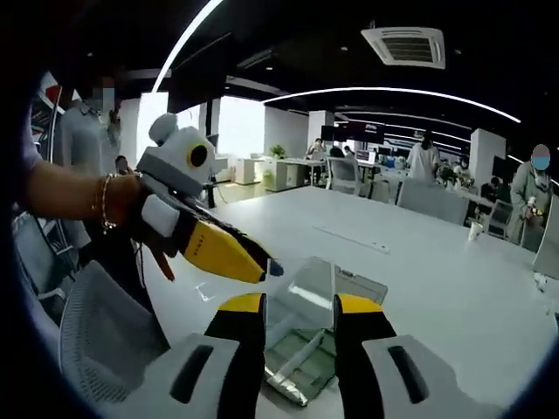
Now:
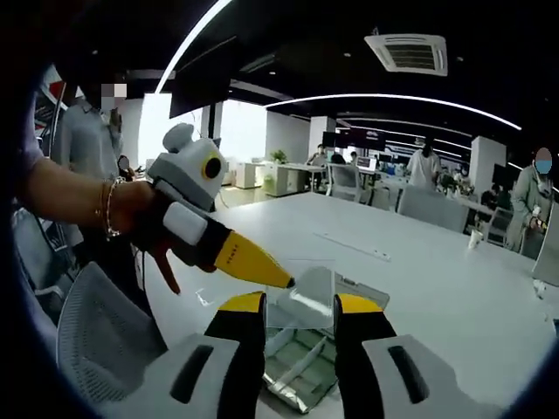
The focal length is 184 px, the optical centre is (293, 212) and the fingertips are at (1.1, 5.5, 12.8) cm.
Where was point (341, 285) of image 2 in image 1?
[340, 277]
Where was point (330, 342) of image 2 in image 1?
[329, 335]
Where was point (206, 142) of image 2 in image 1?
[193, 131]
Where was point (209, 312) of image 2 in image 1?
[209, 308]
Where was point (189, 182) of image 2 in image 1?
[174, 173]
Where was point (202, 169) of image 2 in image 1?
[187, 158]
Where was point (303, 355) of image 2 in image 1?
[301, 347]
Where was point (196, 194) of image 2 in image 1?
[182, 183]
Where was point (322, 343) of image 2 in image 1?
[321, 335]
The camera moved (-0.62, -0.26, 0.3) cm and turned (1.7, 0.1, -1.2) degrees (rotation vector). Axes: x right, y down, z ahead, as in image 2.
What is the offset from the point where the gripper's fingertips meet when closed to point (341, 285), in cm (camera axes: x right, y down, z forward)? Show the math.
Match in image 1: (340, 277)
Lens distortion: small
With the camera's turn undone = (340, 277) rotated by (-1.7, -0.1, 1.2) degrees = (339, 284)
Disparity in x = 339 - 341 = -2 px, too small to triangulate
Depth ~ 30.3 cm
Right of the camera ~ 8.7 cm
Down from the camera ~ 13.1 cm
Offset = (right, down, depth) - fingertips = (8.7, 13.1, 30.3) - (1.1, 5.5, 12.8) = (7.6, 7.6, 17.5) cm
If I closed now, would that point be between the fingertips? no
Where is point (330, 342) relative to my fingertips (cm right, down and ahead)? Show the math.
Match in image 1: (329, 335)
Lens distortion: too large to triangulate
Depth ~ 21.5 cm
Right of the camera ~ 5.4 cm
Down from the camera ~ 18.9 cm
Offset = (right, down, depth) - fingertips = (5.4, 18.9, 21.5) - (1.1, 5.5, 12.8) = (4.3, 13.4, 8.7) cm
If I closed now, would that point be between the fingertips? no
